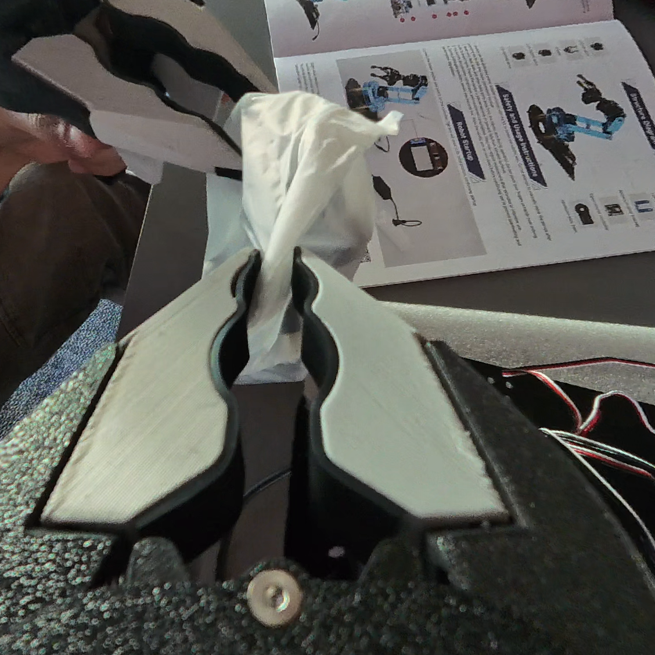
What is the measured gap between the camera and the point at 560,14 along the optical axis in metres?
0.39

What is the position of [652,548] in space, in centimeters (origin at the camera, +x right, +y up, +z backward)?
(15.9, -10.7, -25.8)

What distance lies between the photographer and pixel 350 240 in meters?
0.15

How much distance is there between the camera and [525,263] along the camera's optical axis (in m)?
0.32

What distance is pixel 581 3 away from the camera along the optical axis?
397 mm

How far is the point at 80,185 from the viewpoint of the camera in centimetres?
41.9

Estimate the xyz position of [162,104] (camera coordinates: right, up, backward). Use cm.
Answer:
(-6.4, 8.6, -16.8)

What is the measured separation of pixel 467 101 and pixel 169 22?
25.4cm

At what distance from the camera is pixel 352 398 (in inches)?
3.31

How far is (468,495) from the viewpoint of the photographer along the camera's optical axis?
0.231 feet

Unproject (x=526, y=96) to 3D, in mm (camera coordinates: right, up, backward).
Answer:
(150, 179, -365)

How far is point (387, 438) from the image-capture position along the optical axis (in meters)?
0.08

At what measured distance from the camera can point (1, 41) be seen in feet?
0.53
